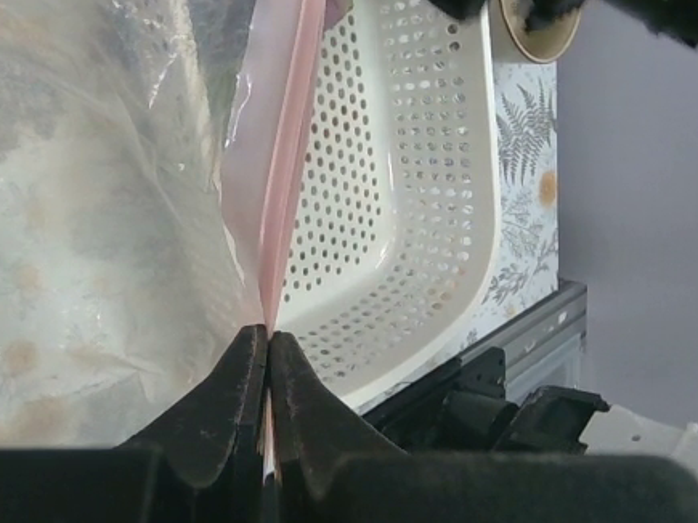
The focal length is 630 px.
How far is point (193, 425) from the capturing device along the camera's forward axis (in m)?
0.09

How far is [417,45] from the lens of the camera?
452mm

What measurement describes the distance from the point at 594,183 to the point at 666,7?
52.6 cm

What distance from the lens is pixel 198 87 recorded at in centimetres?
27.2

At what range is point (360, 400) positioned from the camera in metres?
0.38

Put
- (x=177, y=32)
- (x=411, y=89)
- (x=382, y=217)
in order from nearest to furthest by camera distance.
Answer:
(x=177, y=32) < (x=411, y=89) < (x=382, y=217)

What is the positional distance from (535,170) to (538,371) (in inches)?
9.32

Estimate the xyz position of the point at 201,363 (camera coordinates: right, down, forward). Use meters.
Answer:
(-0.095, 0.066, 0.397)

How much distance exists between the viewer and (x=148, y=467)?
32 mm

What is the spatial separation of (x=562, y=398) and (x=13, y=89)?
0.47 m

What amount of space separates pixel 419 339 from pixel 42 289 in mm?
243

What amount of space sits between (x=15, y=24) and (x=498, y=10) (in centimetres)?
34.0

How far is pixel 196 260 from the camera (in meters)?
0.38

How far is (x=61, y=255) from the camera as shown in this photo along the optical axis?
0.32 metres

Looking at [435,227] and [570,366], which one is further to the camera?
[570,366]

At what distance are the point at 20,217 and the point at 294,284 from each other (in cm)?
19.8

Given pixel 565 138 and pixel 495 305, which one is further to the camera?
pixel 565 138

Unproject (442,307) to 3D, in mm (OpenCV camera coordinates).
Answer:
(66, 33, 465)

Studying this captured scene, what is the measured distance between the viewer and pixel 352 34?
0.46 meters

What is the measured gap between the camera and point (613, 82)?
71.3cm

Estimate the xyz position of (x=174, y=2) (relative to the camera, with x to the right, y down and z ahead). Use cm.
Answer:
(-7.4, -11.0, 26.1)

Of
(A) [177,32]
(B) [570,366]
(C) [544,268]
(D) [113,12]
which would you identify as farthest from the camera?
(B) [570,366]

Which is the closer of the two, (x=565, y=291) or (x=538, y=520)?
(x=538, y=520)
